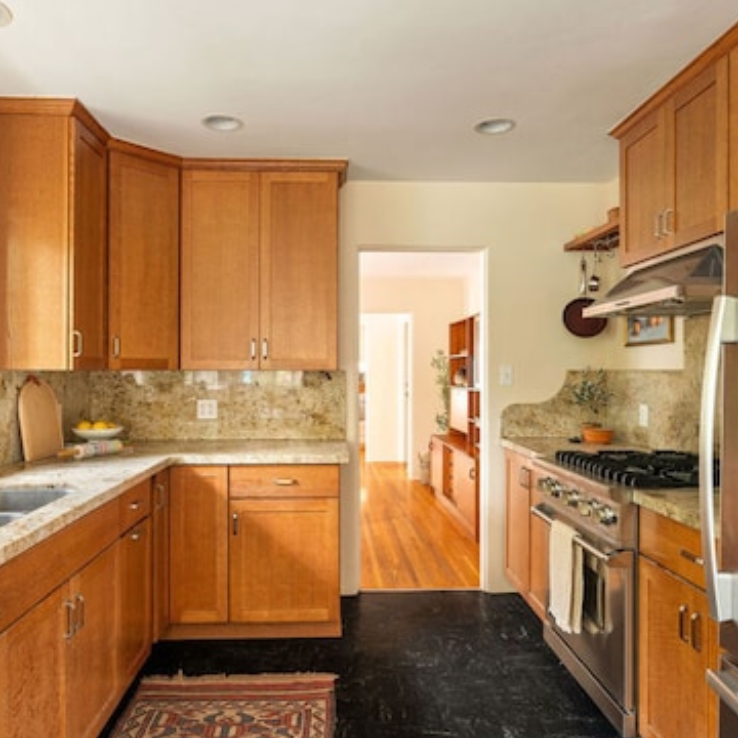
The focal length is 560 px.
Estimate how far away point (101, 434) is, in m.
2.813
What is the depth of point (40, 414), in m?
2.545
